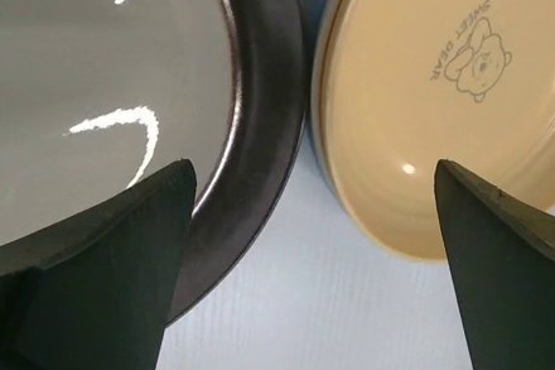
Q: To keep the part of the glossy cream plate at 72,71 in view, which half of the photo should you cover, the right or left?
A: right
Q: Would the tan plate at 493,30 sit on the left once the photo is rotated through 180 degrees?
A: yes
